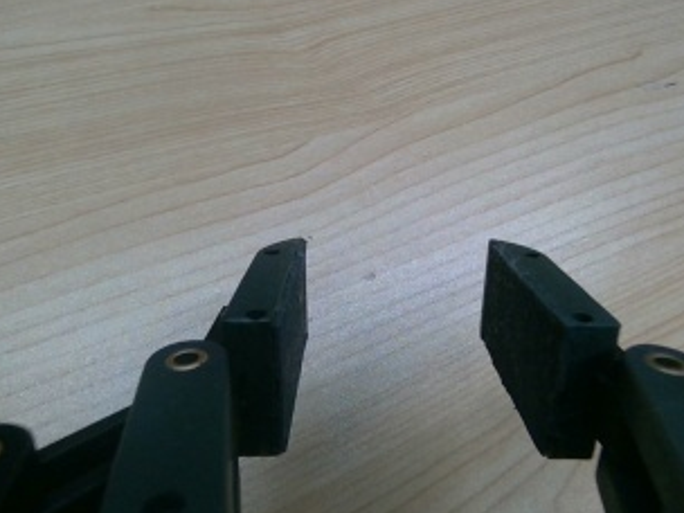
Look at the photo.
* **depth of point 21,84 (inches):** 6.9
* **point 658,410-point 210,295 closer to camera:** point 658,410
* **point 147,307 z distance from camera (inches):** 5.3
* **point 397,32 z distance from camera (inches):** 8.1
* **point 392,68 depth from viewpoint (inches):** 7.6
